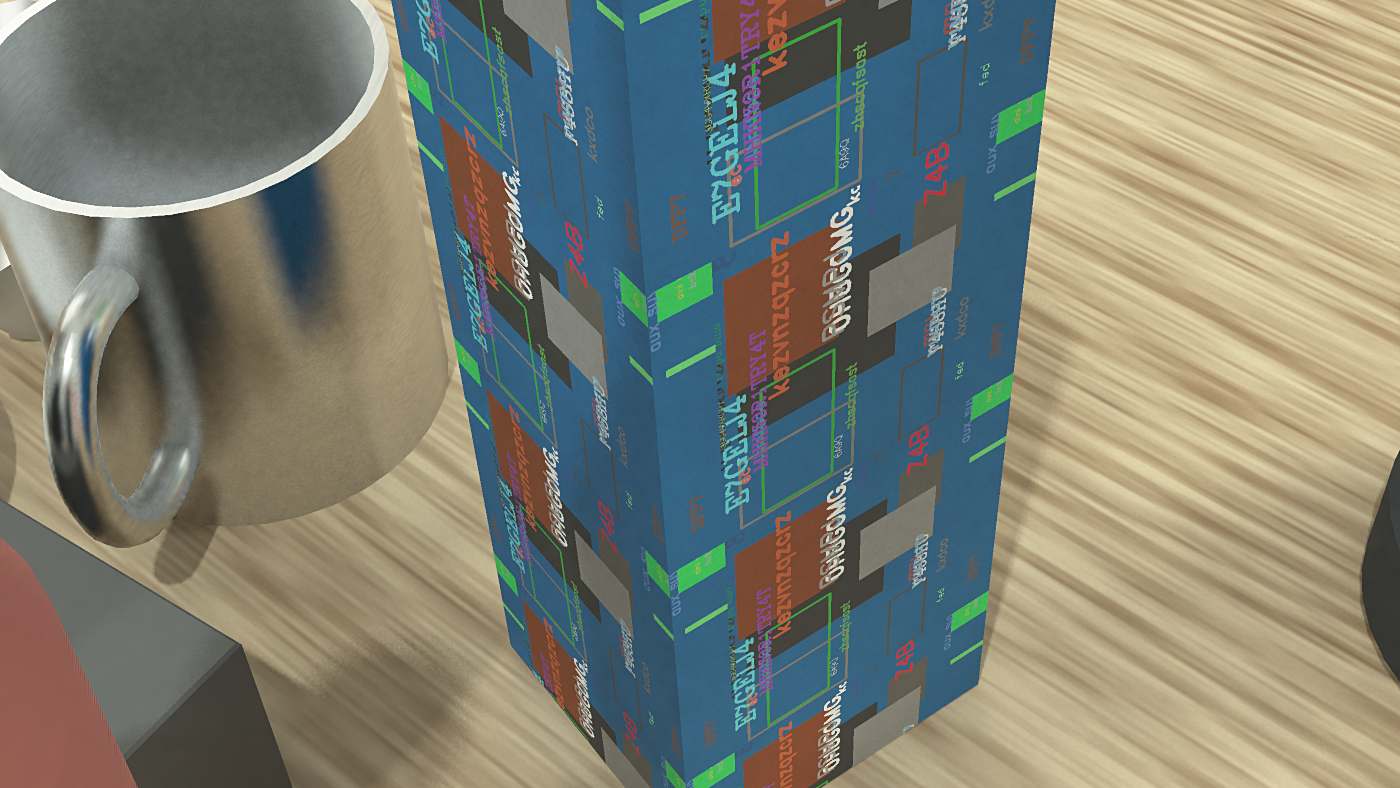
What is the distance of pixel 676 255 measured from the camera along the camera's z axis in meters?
0.266

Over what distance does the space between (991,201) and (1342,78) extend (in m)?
0.277

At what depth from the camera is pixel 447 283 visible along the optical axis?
0.339m

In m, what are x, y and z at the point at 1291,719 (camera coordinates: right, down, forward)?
(0.121, 0.066, 0.401)

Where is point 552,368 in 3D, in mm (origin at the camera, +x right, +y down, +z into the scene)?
(-24, -4, 313)

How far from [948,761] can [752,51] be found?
0.193 metres

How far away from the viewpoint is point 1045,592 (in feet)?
1.394

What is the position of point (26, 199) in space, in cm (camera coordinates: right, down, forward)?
(-13.1, -3.8, 38.2)

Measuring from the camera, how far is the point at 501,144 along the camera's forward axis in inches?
11.28

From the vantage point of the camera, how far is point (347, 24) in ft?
1.417

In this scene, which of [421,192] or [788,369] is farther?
[421,192]

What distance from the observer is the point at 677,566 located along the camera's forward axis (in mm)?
312

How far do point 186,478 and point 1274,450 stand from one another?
0.801ft

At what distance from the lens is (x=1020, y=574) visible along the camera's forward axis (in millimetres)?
428

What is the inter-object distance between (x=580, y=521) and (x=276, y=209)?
9.9 centimetres

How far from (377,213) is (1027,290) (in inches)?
6.62

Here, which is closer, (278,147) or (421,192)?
(278,147)

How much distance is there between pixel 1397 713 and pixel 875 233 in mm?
183

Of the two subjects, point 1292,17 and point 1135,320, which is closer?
point 1135,320

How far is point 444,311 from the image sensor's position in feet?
1.612

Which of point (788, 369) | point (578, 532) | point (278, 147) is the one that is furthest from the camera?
point (278, 147)

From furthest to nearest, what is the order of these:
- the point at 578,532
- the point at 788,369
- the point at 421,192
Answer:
the point at 421,192
the point at 578,532
the point at 788,369

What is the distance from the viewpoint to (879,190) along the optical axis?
285 millimetres
